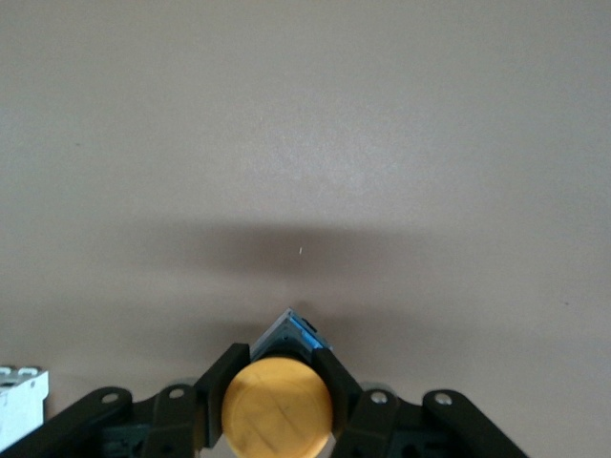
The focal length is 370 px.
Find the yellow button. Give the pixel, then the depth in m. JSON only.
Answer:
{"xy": [278, 409], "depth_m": 0.128}

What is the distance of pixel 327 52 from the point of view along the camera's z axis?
0.728 ft

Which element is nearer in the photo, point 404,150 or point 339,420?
point 339,420

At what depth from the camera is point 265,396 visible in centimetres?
12.9

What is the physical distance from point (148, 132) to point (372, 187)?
142 millimetres

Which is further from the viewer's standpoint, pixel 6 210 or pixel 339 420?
pixel 6 210

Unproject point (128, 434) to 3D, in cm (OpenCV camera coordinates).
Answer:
(-5.0, 5.6, 10.1)

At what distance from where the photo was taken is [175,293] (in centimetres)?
23.4

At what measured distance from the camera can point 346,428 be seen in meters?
0.09

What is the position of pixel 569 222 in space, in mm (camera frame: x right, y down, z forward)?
(163, -5, 228)

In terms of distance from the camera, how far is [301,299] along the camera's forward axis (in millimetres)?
233

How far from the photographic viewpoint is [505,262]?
0.755 ft

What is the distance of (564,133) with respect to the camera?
22.4cm

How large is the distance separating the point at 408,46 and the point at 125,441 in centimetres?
23.5

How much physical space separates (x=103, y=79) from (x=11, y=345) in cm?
18.1

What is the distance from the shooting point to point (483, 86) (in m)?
0.22

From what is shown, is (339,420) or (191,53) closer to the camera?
(339,420)

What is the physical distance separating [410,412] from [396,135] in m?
0.16
